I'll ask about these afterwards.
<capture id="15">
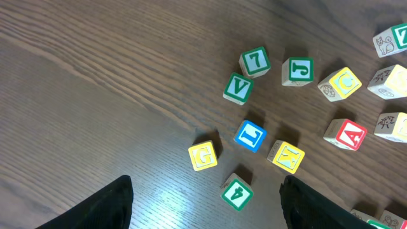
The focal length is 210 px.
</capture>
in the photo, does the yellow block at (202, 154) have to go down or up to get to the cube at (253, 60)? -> Up.
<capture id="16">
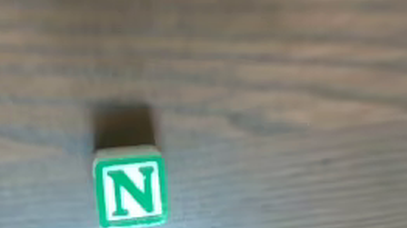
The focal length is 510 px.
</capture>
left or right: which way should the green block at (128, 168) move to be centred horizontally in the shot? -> Right.
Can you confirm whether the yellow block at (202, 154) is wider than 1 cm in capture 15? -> Yes.
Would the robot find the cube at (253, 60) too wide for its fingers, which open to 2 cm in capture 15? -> Yes.
